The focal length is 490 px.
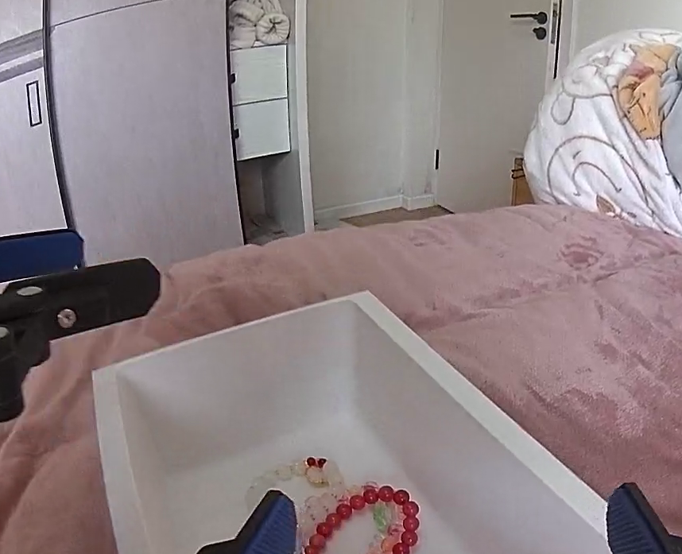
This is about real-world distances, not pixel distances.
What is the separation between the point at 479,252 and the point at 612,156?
1.057 ft

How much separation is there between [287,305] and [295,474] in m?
0.184

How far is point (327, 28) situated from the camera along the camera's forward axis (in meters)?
2.080

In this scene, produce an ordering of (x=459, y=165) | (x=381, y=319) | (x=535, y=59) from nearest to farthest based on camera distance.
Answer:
(x=381, y=319) → (x=535, y=59) → (x=459, y=165)

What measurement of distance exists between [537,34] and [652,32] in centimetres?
96.1

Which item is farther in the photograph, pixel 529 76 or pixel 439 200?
pixel 439 200

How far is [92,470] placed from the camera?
308 mm

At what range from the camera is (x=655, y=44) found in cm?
68.1

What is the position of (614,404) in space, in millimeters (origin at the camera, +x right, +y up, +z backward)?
(221, -100, -343)

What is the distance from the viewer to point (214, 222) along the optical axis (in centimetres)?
167.6

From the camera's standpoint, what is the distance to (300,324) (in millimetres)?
307

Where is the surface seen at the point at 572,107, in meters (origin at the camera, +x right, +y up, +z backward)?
(0.367, 0.300, -0.721)

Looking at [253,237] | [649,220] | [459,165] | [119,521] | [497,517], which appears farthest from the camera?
[459,165]

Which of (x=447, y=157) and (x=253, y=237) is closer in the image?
(x=253, y=237)

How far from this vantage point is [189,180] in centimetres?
158.4

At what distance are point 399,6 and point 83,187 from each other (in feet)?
5.435

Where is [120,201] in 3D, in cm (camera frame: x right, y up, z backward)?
(-74.0, 27.0, -150.1)

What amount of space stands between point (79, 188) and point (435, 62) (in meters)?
1.737

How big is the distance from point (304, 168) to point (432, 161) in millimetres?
1034

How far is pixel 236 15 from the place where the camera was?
153.2 cm

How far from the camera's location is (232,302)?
1.508 ft

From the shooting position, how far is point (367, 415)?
332 millimetres
